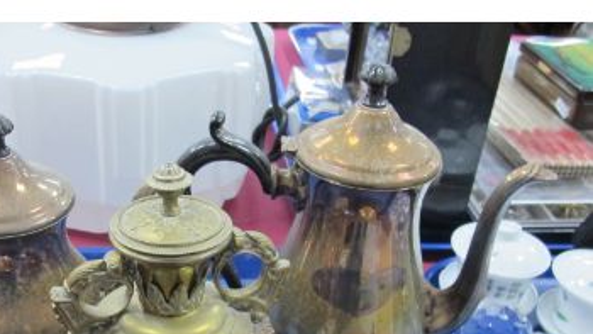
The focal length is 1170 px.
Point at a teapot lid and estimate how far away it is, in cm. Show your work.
Pixel: (370, 143)
Opposite edges: (290, 141), (437, 148)
Size in pixels = √((437 − 290)² + (148 − 141)²) = 147 px
Actual size ≈ 9.6 cm
Distance from the camera = focal length × actual size ÷ size in pixels = 1170 × 9.6 ÷ 147 = 76.4 cm
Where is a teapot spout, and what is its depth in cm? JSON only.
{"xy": [475, 260], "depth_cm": 81.7}
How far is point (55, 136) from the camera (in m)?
1.033
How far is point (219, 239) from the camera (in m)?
0.691
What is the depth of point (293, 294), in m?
0.831
